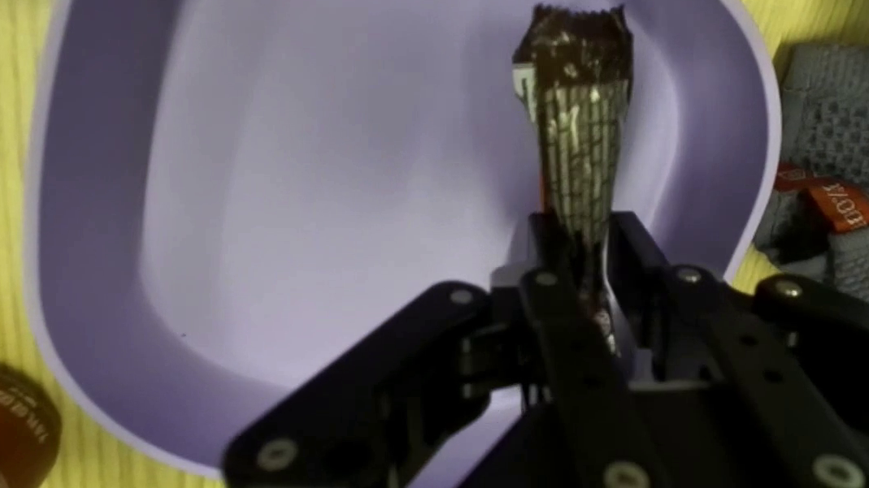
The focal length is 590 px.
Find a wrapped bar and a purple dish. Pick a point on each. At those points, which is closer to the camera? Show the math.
Wrapped bar: at (579, 114), depth ≈ 14.1 cm
Purple dish: at (301, 146), depth ≈ 17.3 cm
Compare the depths: 14.1 < 17.3
Closer to the camera: wrapped bar
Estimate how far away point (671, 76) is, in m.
0.179
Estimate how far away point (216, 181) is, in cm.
17.4
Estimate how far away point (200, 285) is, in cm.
18.6
